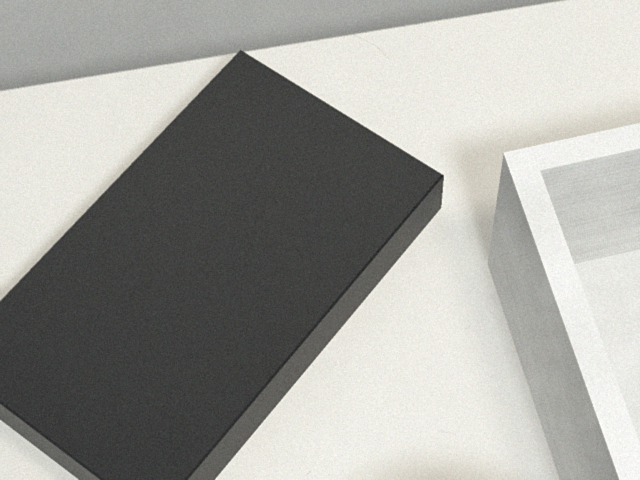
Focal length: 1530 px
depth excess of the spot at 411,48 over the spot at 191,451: 0.11 m
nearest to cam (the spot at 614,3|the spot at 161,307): the spot at 161,307
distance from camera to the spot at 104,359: 0.51 m
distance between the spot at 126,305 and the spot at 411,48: 0.16 m
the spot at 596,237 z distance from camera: 0.54 m
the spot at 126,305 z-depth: 0.52 m
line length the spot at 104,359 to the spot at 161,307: 0.03 m
